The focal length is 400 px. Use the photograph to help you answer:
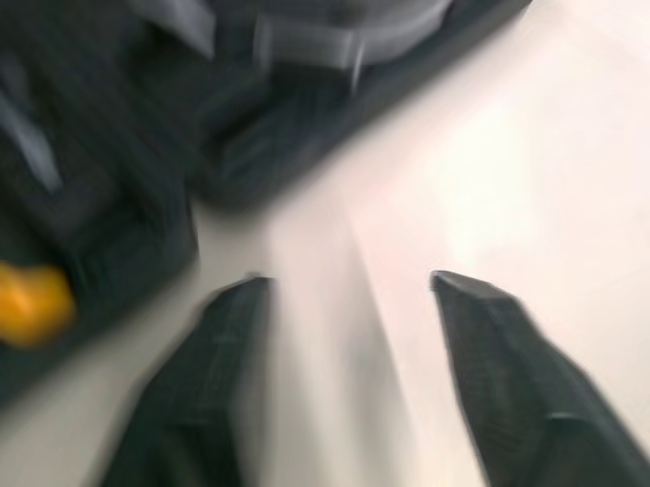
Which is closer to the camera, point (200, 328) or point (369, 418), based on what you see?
point (200, 328)

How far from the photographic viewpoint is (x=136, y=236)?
13.1cm

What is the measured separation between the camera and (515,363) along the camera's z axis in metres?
0.063

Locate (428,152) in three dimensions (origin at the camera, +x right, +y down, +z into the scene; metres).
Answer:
(0.045, -0.040, 0.173)

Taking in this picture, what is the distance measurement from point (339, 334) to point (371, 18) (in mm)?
134

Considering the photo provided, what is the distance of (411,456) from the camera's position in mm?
128

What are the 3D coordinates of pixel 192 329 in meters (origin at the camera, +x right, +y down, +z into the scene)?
(-0.024, 0.015, 0.072)

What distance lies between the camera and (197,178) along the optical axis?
0.462 feet

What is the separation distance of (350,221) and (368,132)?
0.141ft

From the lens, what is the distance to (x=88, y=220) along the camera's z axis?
133 millimetres

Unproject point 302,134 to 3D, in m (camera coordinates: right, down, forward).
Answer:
(-0.009, -0.042, 0.151)

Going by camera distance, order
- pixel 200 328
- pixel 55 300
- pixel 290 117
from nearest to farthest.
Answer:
pixel 200 328 < pixel 55 300 < pixel 290 117

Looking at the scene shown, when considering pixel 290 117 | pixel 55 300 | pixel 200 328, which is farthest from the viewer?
pixel 290 117

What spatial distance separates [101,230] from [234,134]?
0.057 metres

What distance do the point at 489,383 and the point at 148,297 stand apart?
108 mm

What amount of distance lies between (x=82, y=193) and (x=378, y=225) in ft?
0.352

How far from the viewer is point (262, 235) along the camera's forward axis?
0.155 metres

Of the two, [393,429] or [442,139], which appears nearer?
[393,429]

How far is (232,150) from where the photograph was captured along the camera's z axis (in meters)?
0.146

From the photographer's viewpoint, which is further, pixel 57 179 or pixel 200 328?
pixel 57 179

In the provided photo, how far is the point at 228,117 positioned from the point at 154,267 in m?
0.063

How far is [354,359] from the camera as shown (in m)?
0.140

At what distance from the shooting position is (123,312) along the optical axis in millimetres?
129
